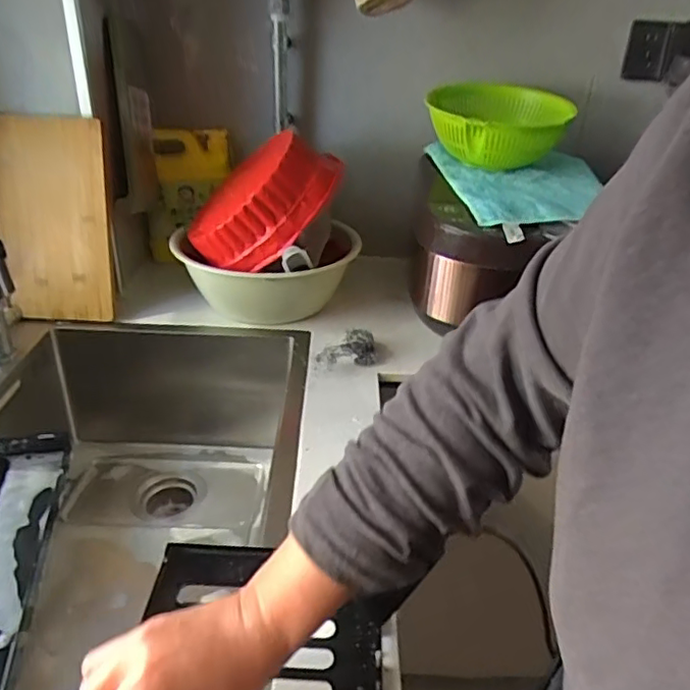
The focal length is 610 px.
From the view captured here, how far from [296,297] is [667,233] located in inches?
26.75

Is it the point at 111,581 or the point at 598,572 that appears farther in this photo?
the point at 111,581

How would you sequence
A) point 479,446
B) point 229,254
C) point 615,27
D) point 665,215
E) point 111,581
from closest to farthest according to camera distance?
point 665,215 → point 479,446 → point 111,581 → point 229,254 → point 615,27

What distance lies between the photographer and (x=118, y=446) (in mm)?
928

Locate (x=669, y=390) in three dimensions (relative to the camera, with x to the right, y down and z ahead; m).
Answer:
(0.119, 0.017, 0.221)

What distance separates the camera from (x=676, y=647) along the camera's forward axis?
20.3cm

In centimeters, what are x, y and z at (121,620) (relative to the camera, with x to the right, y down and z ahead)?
(-25.7, 31.7, 70.0)

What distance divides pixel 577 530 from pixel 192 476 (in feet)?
2.494

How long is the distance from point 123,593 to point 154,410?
1.494ft

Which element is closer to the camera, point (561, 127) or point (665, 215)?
point (665, 215)

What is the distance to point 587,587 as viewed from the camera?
0.235 metres

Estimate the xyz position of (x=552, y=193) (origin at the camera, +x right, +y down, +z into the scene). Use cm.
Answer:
(27.8, -20.3, 80.8)

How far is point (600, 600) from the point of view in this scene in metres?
0.229

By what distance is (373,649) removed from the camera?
0.462 meters

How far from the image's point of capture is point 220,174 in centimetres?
106.1

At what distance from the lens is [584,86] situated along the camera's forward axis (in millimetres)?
1025

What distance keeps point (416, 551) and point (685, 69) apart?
0.835 meters

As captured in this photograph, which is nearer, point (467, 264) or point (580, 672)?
point (580, 672)

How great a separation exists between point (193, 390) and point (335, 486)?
832 mm

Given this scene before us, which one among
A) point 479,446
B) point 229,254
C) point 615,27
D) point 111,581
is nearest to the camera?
point 479,446

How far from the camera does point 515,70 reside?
3.294 ft

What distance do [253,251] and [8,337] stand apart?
12.90 inches

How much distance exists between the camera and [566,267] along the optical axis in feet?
0.988
